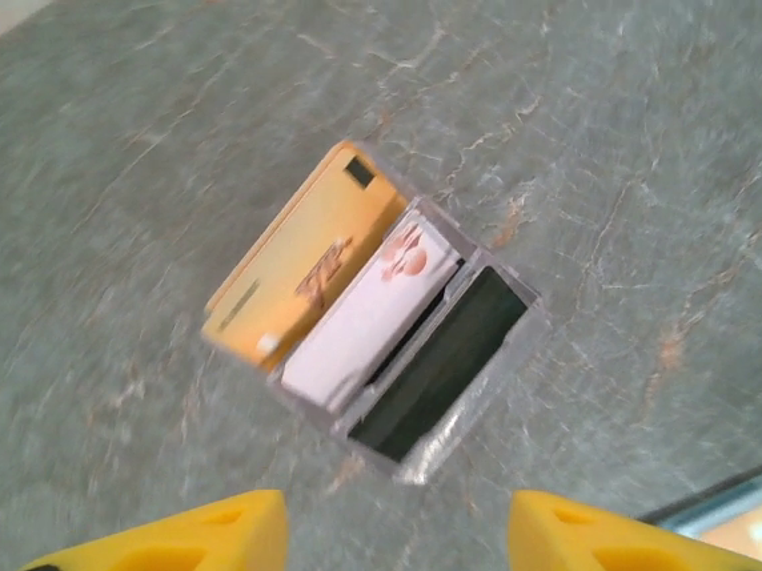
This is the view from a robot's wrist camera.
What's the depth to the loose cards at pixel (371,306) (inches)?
8.6 inches
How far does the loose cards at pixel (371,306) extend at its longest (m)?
0.089 meters
